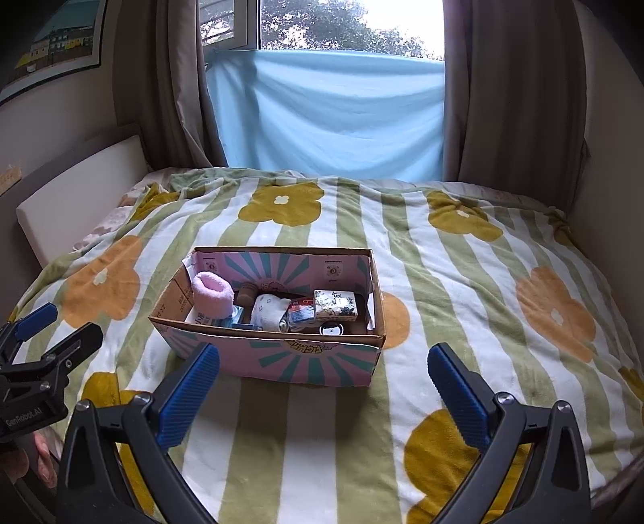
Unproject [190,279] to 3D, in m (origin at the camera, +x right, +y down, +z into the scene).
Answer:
(-0.228, 0.008, 0.387)

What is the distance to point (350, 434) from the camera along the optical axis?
0.883 feet

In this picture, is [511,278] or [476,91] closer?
[511,278]

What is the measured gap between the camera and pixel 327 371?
0.984ft

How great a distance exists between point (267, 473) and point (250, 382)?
0.138 meters

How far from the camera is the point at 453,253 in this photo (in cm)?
53.2

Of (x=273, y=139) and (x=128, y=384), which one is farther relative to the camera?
(x=273, y=139)

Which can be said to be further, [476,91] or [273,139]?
[273,139]

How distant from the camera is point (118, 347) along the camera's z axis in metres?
0.350

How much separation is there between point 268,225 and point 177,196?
42.1 cm

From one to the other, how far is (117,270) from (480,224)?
983 millimetres

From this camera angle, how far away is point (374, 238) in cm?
59.1

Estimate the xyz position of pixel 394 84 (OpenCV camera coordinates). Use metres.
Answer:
(0.312, -0.818, 0.794)

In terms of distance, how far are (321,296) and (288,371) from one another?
0.123m

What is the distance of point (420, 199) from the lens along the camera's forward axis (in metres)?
0.716

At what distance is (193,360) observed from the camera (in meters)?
0.092

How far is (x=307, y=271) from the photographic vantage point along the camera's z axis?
0.404 metres
